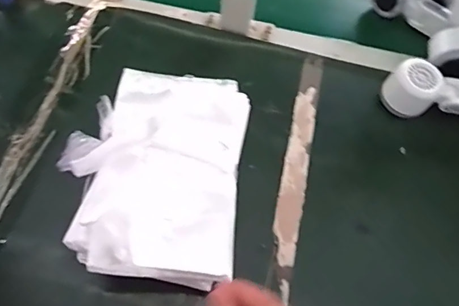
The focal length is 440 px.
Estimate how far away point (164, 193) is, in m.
0.431
